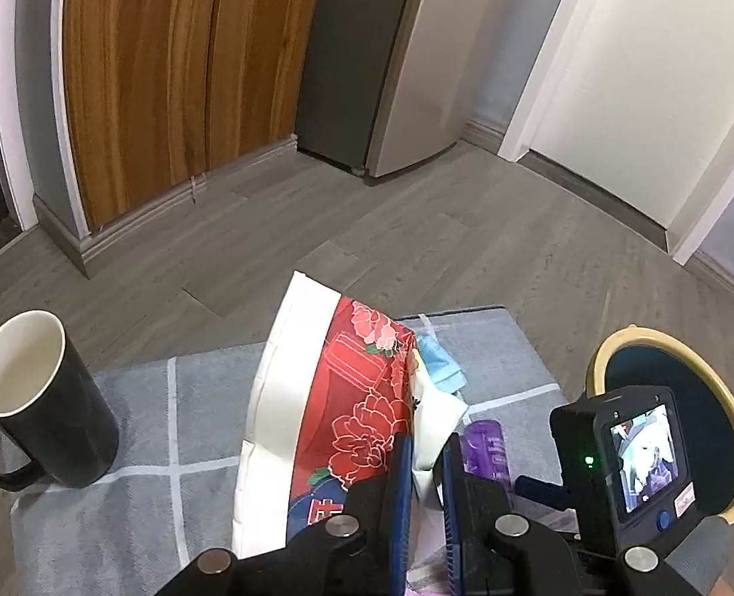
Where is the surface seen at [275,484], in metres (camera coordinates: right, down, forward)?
(-0.030, 0.057, 0.118)

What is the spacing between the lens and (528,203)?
1182 mm

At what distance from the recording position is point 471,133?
56.20 inches

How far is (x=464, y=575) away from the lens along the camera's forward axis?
5.9 cm

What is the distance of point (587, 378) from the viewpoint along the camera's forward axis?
359 millimetres

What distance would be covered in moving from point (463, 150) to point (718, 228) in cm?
97.1

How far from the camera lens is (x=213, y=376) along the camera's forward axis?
1.089ft

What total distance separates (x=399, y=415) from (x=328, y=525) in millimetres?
48

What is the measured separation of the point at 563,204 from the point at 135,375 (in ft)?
4.320

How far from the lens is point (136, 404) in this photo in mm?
298

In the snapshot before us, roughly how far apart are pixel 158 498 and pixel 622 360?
1.642ft

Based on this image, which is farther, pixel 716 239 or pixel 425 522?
pixel 716 239

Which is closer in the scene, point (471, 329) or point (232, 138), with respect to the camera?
point (471, 329)

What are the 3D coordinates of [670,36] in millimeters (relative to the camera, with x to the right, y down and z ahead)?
(1036, -1029, 977)

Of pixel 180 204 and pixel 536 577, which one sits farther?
pixel 180 204

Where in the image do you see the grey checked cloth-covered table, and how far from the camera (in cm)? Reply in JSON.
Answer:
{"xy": [118, 514], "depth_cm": 23.2}

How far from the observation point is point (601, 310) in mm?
865

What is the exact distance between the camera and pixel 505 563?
0.061m
